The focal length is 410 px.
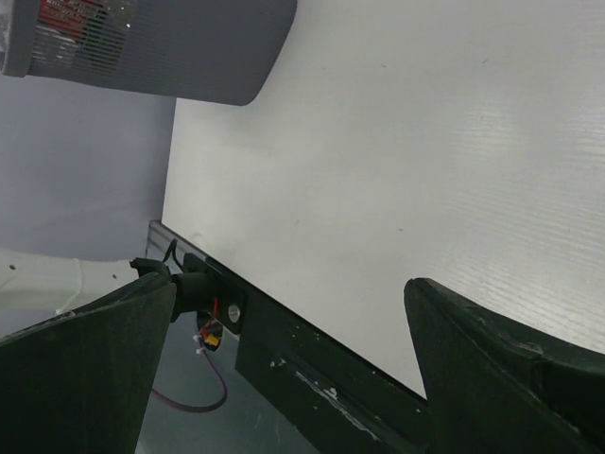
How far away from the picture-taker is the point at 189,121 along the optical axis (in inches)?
29.62

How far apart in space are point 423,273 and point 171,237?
0.557 metres

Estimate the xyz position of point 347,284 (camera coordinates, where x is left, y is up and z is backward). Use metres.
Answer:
(-0.050, -0.063, -0.455)

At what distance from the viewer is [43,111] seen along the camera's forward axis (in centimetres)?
69.8

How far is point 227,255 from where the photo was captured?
649 millimetres

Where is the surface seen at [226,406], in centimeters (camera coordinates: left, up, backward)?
(12.2, -28.7, -64.9)

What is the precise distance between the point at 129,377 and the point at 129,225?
81.5 centimetres

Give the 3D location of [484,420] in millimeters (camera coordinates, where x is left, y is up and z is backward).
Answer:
(-39, -41, -87)

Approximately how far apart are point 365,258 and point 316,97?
20.5cm

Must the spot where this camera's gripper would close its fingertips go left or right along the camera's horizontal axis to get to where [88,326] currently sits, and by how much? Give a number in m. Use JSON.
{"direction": "left", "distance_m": 0.042}

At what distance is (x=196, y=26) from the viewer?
46.1 centimetres

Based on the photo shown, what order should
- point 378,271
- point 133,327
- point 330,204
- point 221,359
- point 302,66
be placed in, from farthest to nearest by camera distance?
point 221,359 > point 302,66 > point 330,204 > point 378,271 > point 133,327

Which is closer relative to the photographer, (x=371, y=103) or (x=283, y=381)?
(x=371, y=103)

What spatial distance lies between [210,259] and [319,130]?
1.030 ft

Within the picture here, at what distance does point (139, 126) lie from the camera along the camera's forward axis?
0.805 m

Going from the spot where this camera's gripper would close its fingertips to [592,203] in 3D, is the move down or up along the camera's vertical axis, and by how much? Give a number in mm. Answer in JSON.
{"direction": "up", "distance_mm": 34}

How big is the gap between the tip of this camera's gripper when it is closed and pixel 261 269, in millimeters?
434

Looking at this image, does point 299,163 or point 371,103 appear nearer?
point 371,103

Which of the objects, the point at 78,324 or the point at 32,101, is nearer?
the point at 78,324

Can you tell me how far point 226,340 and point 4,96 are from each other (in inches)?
21.43

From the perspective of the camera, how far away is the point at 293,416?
520 mm

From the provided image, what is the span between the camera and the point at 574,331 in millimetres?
292

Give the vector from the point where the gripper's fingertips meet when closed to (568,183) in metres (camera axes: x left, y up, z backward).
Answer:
(-0.197, 0.049, -0.146)

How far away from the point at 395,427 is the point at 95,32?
0.503 metres

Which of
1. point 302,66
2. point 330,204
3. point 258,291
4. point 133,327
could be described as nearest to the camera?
point 133,327

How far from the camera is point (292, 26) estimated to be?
528mm

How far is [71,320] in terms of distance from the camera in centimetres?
9.2
